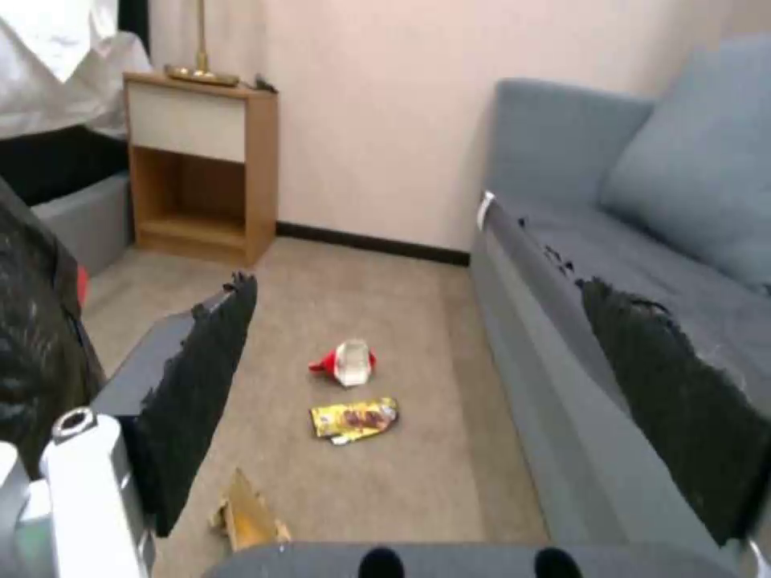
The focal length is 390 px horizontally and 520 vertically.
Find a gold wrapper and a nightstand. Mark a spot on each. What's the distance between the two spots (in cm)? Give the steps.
Gold wrapper: at (344, 422), depth ≈ 81.2 cm
Nightstand: at (201, 141), depth ≈ 124.9 cm
Difference in the image plane ≈ 75.5 cm
Depth difference = 124.9 - 81.2 = 43.7 cm
Total distance = sqrt(difference in the image plane^2 + depth difference^2) = sqrt(75.5^2 + 43.7^2) = 87.2 cm
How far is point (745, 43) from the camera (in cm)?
100.8
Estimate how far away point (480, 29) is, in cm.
143.4
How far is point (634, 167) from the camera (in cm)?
119.6
